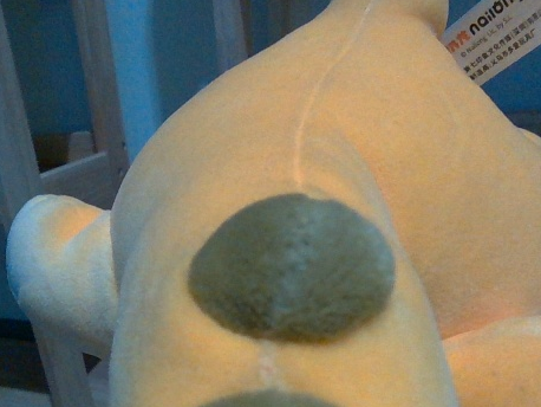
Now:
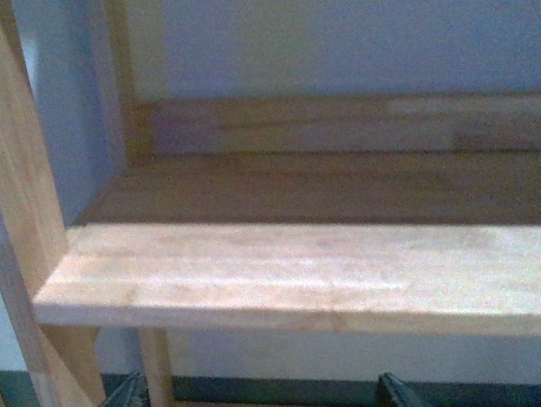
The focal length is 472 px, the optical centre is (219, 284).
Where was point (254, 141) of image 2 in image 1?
hidden
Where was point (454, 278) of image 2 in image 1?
out of view
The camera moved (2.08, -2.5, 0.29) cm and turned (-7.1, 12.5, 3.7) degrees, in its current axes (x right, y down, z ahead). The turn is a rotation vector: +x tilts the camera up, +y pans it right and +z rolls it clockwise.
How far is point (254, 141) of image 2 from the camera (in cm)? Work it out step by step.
Match in image 1: hidden, so can't triangulate
Depth by eye ≈ 49.1 cm
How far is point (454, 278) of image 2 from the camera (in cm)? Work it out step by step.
Match in image 1: out of view, so can't triangulate
Depth by eye ≈ 27.9 cm
